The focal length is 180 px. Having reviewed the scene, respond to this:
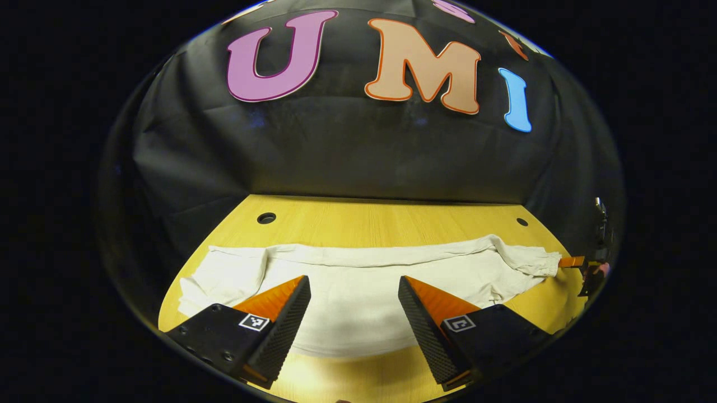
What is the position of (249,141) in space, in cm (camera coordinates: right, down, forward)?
(-29.7, -19.6, 39.7)

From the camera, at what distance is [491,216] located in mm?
479

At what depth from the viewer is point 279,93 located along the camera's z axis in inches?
12.18

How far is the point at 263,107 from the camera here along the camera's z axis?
0.333 meters

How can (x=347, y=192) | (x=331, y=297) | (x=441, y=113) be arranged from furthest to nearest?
1. (x=347, y=192)
2. (x=441, y=113)
3. (x=331, y=297)

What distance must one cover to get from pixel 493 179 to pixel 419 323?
586 millimetres

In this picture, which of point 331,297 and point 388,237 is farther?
point 388,237

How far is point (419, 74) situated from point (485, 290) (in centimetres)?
53.1

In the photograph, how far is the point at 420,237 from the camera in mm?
406

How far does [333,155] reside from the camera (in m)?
0.434

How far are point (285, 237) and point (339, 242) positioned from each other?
5.03 inches

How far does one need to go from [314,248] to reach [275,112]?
367mm

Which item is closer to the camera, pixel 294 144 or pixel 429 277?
pixel 429 277

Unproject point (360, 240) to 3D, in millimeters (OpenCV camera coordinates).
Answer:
(5, 92, 393)

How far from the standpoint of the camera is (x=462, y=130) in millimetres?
373

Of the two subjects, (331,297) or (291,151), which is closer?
(331,297)

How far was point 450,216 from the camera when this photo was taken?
1.578 ft

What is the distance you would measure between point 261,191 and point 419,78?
57.8 cm

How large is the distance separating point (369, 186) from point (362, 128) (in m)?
0.182

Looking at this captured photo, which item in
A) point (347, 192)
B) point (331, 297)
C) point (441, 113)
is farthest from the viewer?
point (347, 192)

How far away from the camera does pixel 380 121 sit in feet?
1.228

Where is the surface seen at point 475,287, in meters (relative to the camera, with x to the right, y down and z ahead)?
(0.217, 0.173, 0.245)

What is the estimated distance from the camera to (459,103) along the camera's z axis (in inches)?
12.85
